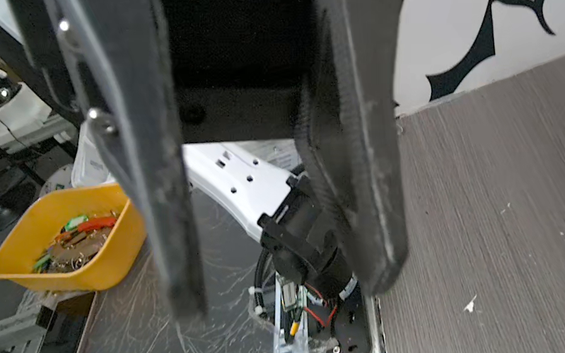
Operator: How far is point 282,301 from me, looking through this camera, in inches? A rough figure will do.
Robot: 21
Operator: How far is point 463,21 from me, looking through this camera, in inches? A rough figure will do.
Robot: 25
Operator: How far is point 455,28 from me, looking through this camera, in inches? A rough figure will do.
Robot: 25
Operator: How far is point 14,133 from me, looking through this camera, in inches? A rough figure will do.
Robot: 46
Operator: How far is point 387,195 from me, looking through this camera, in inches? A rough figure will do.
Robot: 3
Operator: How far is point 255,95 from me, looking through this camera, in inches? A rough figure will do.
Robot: 5
